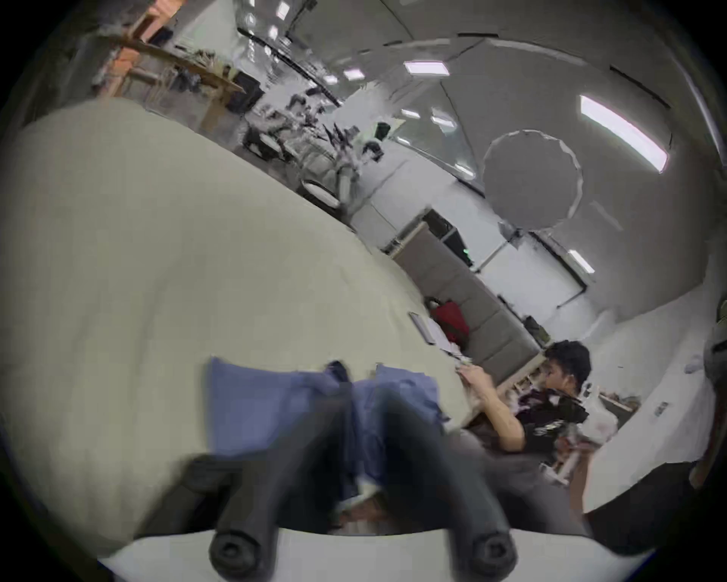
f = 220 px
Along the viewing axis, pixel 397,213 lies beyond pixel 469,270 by 1.93 m.
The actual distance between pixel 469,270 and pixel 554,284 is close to 6.92 m.
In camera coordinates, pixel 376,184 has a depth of 3.44 m.
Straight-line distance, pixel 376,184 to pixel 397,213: 0.78 m.
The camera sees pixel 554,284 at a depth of 5.24 m.
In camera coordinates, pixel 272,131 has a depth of 2.72 m.
